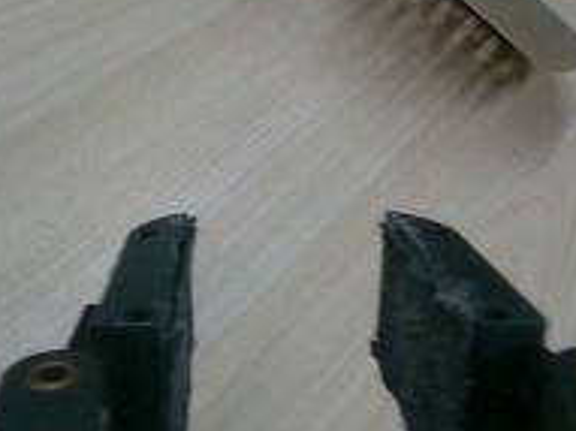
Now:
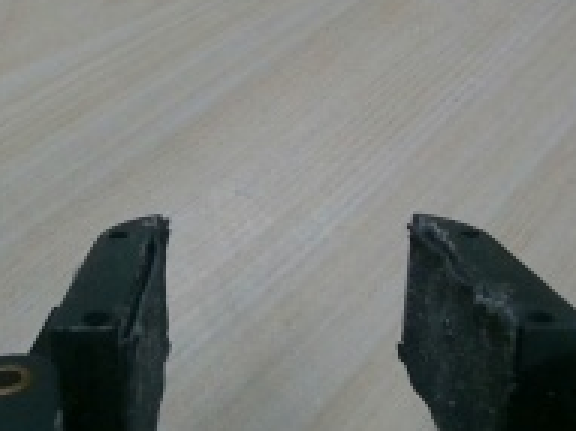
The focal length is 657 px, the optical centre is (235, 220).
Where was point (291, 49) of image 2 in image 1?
[115, 73]
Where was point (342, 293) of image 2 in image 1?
hidden
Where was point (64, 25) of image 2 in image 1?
out of view
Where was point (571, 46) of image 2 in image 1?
[397, 84]
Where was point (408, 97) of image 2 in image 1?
[232, 128]
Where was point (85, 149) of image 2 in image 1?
out of view
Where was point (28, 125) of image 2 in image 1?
out of view
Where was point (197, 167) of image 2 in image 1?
out of view
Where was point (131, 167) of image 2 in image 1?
out of view
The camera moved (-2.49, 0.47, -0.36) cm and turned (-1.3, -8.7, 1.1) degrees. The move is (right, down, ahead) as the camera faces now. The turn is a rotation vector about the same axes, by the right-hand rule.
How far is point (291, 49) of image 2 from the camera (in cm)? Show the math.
Match in image 1: (115, 73)
Lens distortion: small
Without the rotation = (115, 73) rotated by (1.3, 8.7, -1.1) degrees = (213, 61)
Shift in x = 213 - 291 = -78 px
Pixels from centre = 213 - 235 = -22 px
Depth = (focal length * move right - pixels from centre * move ahead) / shift = (657 * (-2.49) - (-22) * (-0.36)) / (-78) = (-1635.93 - 7.92) / (-78) = -1643.85 / (-78) = 21.1 cm
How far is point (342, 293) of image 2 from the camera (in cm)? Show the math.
Match in image 1: hidden, so can't triangulate
Depth: about 16.7 cm
